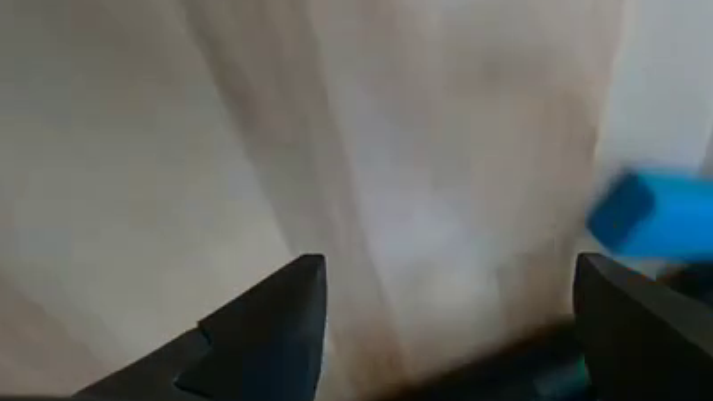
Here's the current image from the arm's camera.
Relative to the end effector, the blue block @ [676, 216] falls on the right.
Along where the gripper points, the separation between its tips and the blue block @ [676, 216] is six centimetres.
